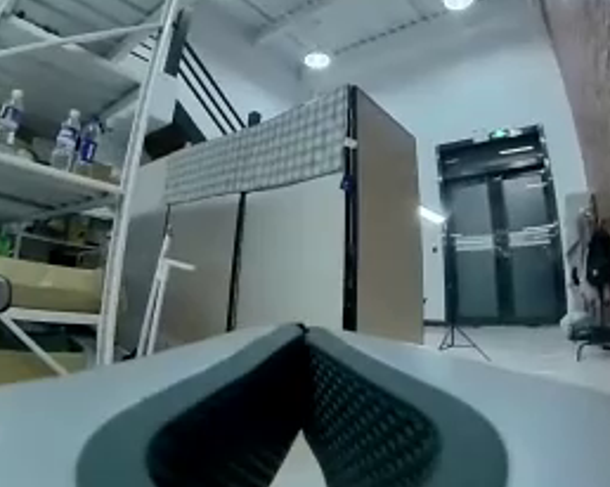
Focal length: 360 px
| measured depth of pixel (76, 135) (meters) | 1.03 |
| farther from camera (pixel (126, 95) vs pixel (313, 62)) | pixel (313, 62) |
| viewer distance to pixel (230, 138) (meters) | 2.50 |
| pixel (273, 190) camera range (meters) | 2.14 |
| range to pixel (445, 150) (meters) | 6.12 |
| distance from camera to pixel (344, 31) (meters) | 6.52 |
